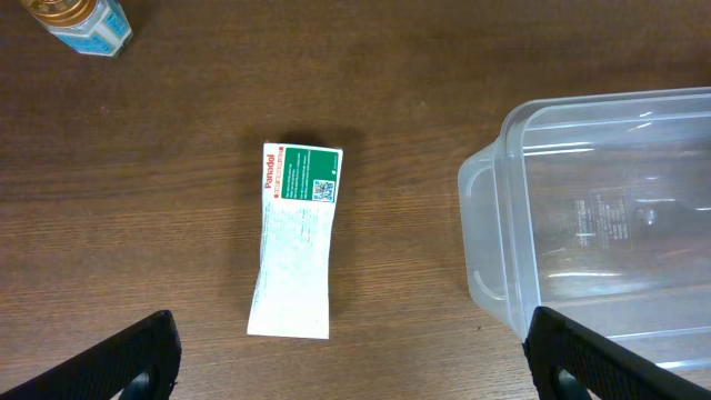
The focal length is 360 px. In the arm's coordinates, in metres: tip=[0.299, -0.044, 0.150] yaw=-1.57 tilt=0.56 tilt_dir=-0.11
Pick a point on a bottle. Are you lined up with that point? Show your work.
Bottle: at (87, 22)
Where the gripper would land: (340, 270)
Gap right in the picture ~ -0.157 m
Gap up in the picture ~ 0.152 m
Picture right, in the arm's axes = (cos(yaw), sin(yaw)) = (cos(-1.57), sin(-1.57)) = (0.001, -1.000)
Picture up, in the arm's axes = (-sin(yaw), cos(yaw)) = (1.000, 0.001)
Move = gap right * picture right + gap up * picture up = -0.157 * (0.001, -1.000) + 0.152 * (1.000, 0.001) = (0.152, 0.157) m
Goal = tip + move = (0.299, -0.044) + (0.152, 0.157) = (0.451, 0.113) m
Distance to move = sqrt(0.152**2 + 0.157**2) = 0.219 m
Lined up (within 0.02 m)? 0.219 >= 0.02, so no
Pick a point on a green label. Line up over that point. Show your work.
Green label: at (309, 165)
Where the gripper would land: (340, 270)
Gap right in the picture ~ -0.021 m
Gap up in the picture ~ 0.070 m
Picture right, in the arm's axes = (cos(yaw), sin(yaw)) = (cos(-1.57), sin(-1.57)) = (0.001, -1.000)
Picture up, in the arm's axes = (-sin(yaw), cos(yaw)) = (1.000, 0.001)
Move = gap right * picture right + gap up * picture up = -0.021 * (0.001, -1.000) + 0.070 * (1.000, 0.001) = (0.070, 0.021) m
Goal = tip + move = (0.299, -0.044) + (0.070, 0.021) = (0.369, -0.023) m
Distance to move = sqrt(0.070**2 + 0.021**2) = 0.073 m
Lined up before the move (within 0.02 m)? 0.073 >= 0.02, so no
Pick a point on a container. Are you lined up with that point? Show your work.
Container: at (586, 187)
Where the gripper would land: (340, 270)
Gap right in the picture ~ 0.187 m
Gap up in the picture ~ 0.064 m
Picture right, in the arm's axes = (cos(yaw), sin(yaw)) = (cos(-1.57), sin(-1.57)) = (0.001, -1.000)
Picture up, in the arm's axes = (-sin(yaw), cos(yaw)) = (1.000, 0.001)
Move = gap right * picture right + gap up * picture up = 0.187 * (0.001, -1.000) + 0.064 * (1.000, 0.001) = (0.064, -0.187) m
Goal = tip + move = (0.299, -0.044) + (0.064, -0.187) = (0.363, -0.231) m
Distance to move = sqrt(0.064**2 + (-0.187)**2) = 0.198 m
Lined up (within 0.02 m)? 0.198 >= 0.02, so no
